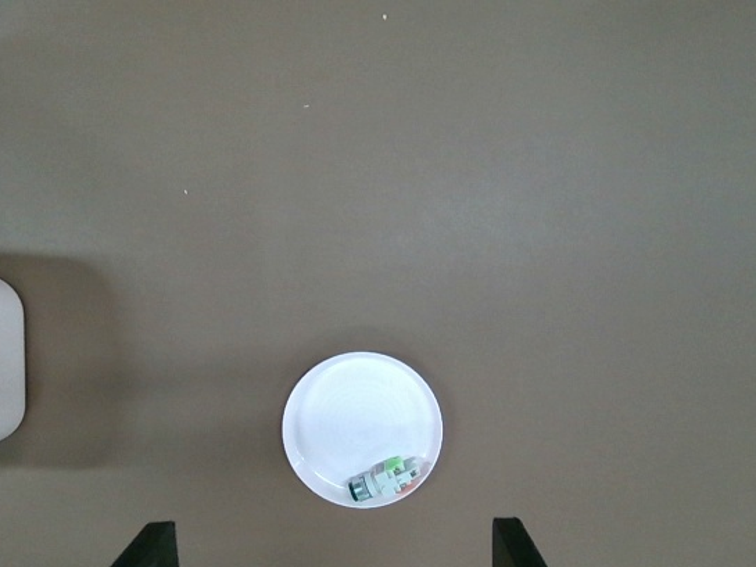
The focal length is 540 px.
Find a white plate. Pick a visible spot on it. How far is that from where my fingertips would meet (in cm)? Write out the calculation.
Where the fingertips would meet: pixel (335, 530), depth ≈ 16.4 cm
White plate: pixel (359, 409), depth ≈ 63.0 cm
Ahead = object depth − fingertip depth = 63.0 − 16.4 = 46.6 cm
Right of the fingertips ≈ -0.2 cm
Down from the fingertips ≈ 2.8 cm
Total distance = √(ahead² + right² + down²) = √(46.6² + (-0.2)² + 2.8²) = 46.7 cm
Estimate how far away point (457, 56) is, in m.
0.587
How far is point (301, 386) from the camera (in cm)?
61.8
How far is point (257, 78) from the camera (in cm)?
59.3
